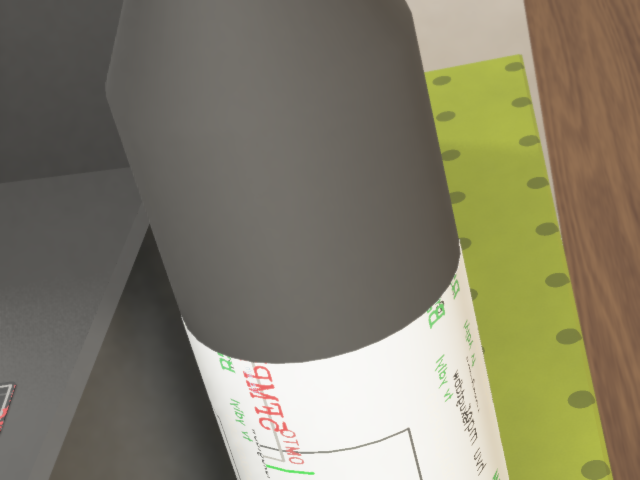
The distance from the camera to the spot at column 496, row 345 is sixty-six centimetres.
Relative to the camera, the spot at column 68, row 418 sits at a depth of forty centimetres.
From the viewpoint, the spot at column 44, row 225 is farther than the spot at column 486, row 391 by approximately thirty-five centimetres.
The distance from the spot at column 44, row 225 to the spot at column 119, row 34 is forty-four centimetres.
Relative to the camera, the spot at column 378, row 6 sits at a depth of forty centimetres.
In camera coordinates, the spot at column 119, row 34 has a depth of forty centimetres.
